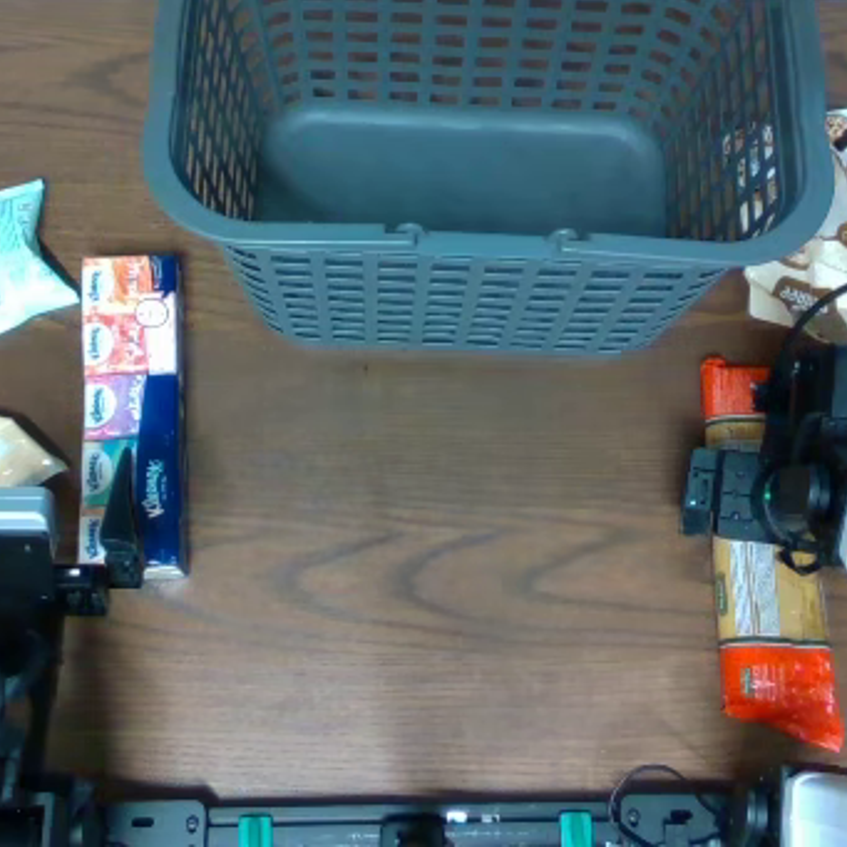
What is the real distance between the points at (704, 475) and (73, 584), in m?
0.463
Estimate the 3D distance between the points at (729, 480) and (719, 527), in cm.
3.5
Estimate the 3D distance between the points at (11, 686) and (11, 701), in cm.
1.0
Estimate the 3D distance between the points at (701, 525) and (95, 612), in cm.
44.5
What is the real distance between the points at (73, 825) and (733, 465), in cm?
51.4
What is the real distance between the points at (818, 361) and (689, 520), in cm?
17.3
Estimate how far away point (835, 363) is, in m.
0.715
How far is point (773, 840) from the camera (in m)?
0.703
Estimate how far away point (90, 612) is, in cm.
73.3
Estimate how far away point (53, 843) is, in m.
0.645
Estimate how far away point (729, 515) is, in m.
0.829
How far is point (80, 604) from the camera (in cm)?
71.7
